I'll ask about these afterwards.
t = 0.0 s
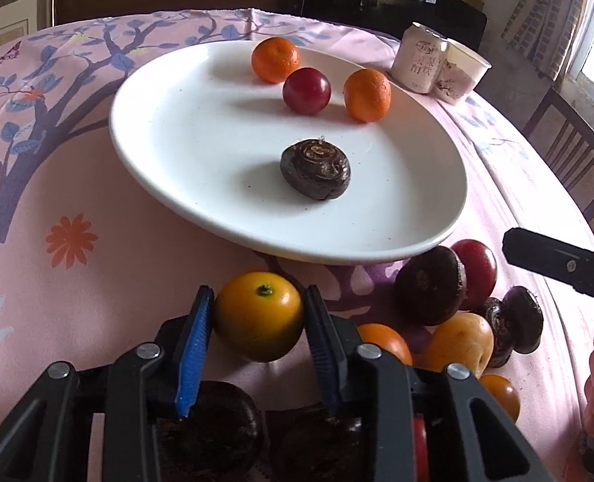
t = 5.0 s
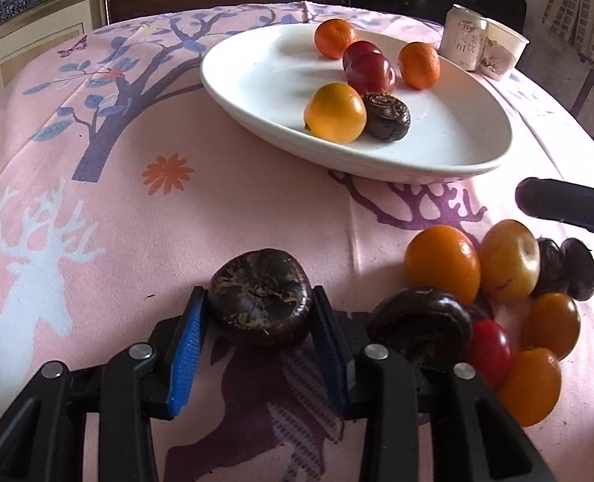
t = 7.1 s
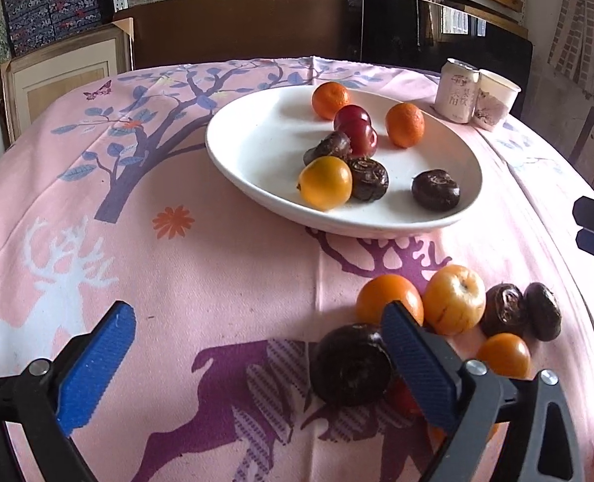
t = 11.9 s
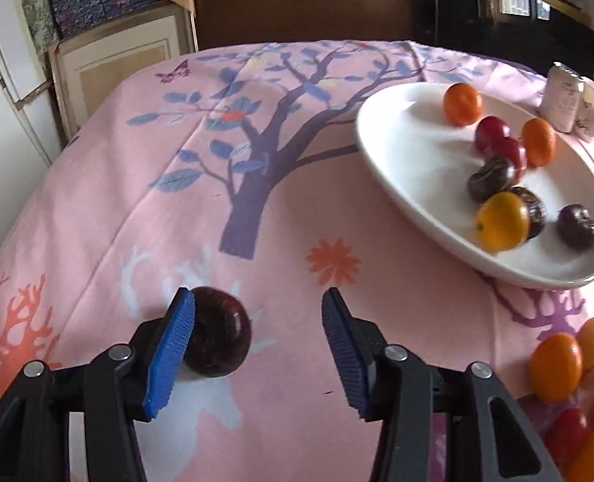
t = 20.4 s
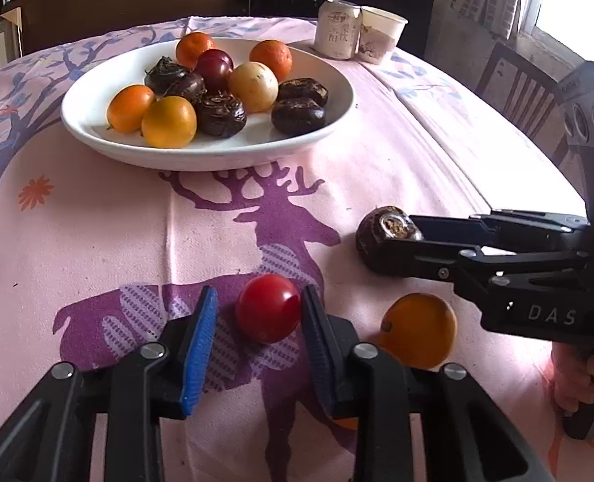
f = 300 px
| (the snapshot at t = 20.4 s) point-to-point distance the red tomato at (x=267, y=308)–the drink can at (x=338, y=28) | 0.405m. |
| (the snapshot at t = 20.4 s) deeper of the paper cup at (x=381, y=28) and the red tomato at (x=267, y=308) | The paper cup. |
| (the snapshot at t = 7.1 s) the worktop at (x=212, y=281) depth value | 0.180m. |
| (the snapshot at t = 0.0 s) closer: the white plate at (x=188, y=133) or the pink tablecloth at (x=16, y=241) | The pink tablecloth. |
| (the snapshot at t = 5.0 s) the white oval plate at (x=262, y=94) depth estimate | 0.215m. |
